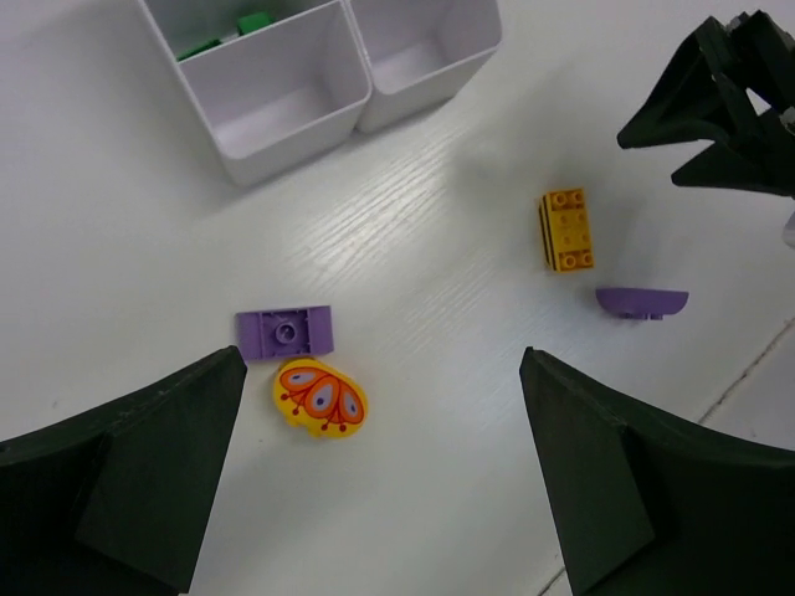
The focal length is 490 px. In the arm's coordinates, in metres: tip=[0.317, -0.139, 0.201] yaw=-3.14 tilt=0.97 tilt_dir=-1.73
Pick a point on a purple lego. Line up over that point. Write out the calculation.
Purple lego: pixel (296, 332)
Spot straight below the gripper: (328, 348)
Gap right in the picture: about -0.021 m
Gap up in the picture: about 0.012 m
Picture right, in the arm's axes = (cos(yaw), sin(yaw)) = (cos(-3.14), sin(-3.14)) = (-1.000, -0.002)
Picture up, in the arm's axes = (-sin(yaw), cos(yaw)) = (0.002, -1.000)
Move = gap right * picture right + gap up * picture up = -0.021 * (-1.000, -0.002) + 0.012 * (0.002, -1.000) = (0.021, -0.012) m
Target = tip + move = (0.317, -0.139) + (0.021, -0.012) = (0.338, -0.151) m
Distance to move = sqrt(0.021^2 + (-0.012)^2) = 0.024 m
Lined up to begin with (within 0.02 m)? 0.024 >= 0.02, so no
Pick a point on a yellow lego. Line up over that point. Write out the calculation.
Yellow lego: pixel (562, 210)
Spot straight below the gripper: (328, 348)
Gap right in the picture: about 0.176 m
Gap up in the picture: about 0.103 m
Picture right, in the arm's axes = (cos(yaw), sin(yaw)) = (cos(-3.14), sin(-3.14)) = (-1.000, -0.002)
Picture up, in the arm's axes = (-sin(yaw), cos(yaw)) = (0.002, -1.000)
Move = gap right * picture right + gap up * picture up = 0.176 * (-1.000, -0.002) + 0.103 * (0.002, -1.000) = (-0.176, -0.103) m
Target = tip + move = (0.317, -0.139) + (-0.176, -0.103) = (0.141, -0.242) m
Distance to move = sqrt((-0.176)^2 + (-0.103)^2) = 0.204 m
Lined up to begin with (within 0.02 m)? 0.204 >= 0.02, so no
